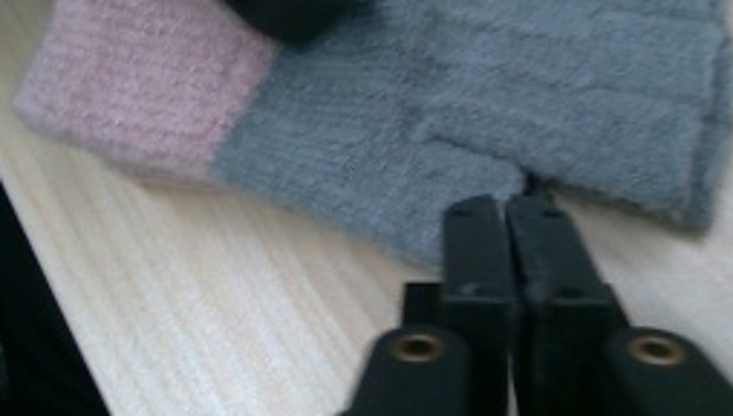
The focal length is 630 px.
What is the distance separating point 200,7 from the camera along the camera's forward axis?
150 millimetres

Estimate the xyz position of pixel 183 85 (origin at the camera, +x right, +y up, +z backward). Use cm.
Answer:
(-4.2, 2.9, -15.1)

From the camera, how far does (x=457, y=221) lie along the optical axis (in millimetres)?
97

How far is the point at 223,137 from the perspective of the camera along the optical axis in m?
0.150

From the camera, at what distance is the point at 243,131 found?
0.491 ft

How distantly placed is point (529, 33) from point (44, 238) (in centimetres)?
14.0

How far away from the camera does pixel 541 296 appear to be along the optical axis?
7.4 centimetres

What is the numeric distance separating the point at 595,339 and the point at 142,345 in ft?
0.395

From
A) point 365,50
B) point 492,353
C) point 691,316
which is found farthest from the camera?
point 365,50

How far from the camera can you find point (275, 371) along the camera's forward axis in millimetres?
146

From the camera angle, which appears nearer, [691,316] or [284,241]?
[691,316]

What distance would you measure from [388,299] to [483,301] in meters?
0.073

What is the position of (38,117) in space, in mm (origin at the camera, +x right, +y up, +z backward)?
(-75, 21, -153)

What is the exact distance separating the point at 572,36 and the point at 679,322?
70 millimetres

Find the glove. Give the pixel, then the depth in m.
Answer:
(520, 39), 0.147 m

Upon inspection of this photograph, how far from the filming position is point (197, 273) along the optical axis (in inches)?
6.41

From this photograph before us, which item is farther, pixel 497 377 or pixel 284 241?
pixel 284 241

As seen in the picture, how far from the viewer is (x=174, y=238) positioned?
0.169 metres
